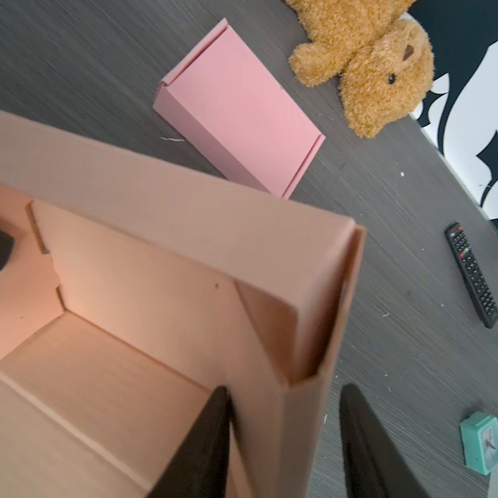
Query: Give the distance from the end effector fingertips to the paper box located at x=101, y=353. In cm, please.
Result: Distance from the claw tips to the paper box located at x=101, y=353 is estimated at 11.8 cm.
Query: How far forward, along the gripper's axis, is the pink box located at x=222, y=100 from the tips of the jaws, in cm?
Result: Along where the gripper points, the separation between its tips and the pink box located at x=222, y=100 is 25.7 cm.
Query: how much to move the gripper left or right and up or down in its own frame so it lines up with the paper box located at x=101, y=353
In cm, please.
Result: The in-plane displacement from the gripper axis to the paper box located at x=101, y=353 amounts to 9.5 cm to the left and 4.3 cm down.
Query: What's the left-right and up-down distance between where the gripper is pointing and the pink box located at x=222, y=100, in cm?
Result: Along its own axes, the gripper should go toward the pink box located at x=222, y=100 by 5.9 cm to the left and 5.0 cm up.
